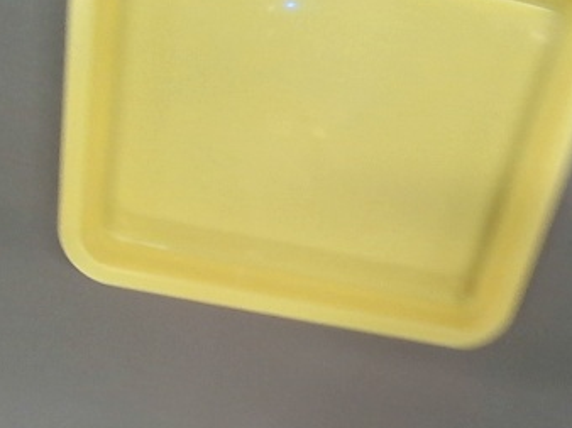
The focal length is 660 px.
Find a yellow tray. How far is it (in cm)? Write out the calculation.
Pixel: (330, 105)
Endpoints: (66, 65), (570, 159)
Size in pixels = sqrt((570 - 66)**2 + (159 - 65)**2) = 513 px
Actual size ~ 33.6 cm
Distance = focal length * actual size / size in pixels = 660 * 33.6 / 513 = 43.2 cm
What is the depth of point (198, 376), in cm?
54.0
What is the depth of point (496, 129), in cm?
46.0
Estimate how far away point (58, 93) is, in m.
0.443
